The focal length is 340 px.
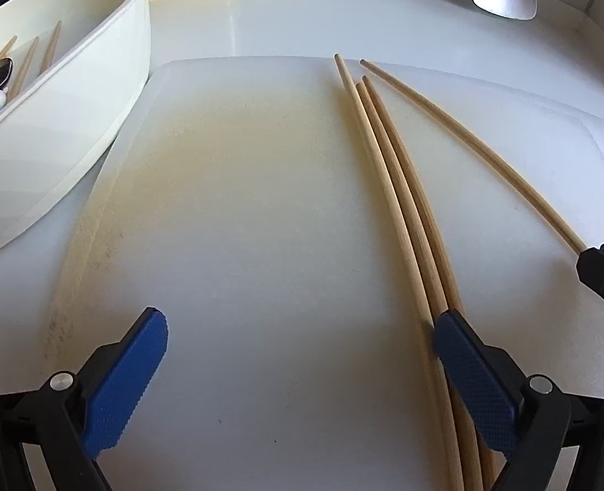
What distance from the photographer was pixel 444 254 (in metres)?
0.134

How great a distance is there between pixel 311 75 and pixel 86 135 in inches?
5.35

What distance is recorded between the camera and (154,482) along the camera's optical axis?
0.094 metres

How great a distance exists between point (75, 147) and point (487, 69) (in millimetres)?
294

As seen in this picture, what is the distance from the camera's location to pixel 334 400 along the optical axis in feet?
0.364

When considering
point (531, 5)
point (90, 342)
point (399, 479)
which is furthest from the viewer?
point (531, 5)

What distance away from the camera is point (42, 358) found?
4.39 inches

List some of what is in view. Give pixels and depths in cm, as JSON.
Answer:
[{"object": "white tub", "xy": [23, 157], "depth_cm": 10.9}, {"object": "cutting board", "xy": [245, 234], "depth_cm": 14.0}]

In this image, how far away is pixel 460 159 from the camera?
0.161 m

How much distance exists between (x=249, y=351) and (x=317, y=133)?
11.1cm

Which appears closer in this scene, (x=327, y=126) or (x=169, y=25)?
(x=327, y=126)

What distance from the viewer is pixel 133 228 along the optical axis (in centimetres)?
14.0

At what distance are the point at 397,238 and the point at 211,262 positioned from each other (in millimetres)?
77

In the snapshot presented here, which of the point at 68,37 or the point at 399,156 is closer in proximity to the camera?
the point at 399,156

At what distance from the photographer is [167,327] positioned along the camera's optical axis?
0.112m

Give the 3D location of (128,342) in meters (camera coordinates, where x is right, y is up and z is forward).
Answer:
(-0.049, -0.029, 0.085)

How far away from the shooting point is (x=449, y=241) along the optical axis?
13.9cm

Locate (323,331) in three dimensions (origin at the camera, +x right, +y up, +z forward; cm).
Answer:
(0.8, -3.2, 12.2)
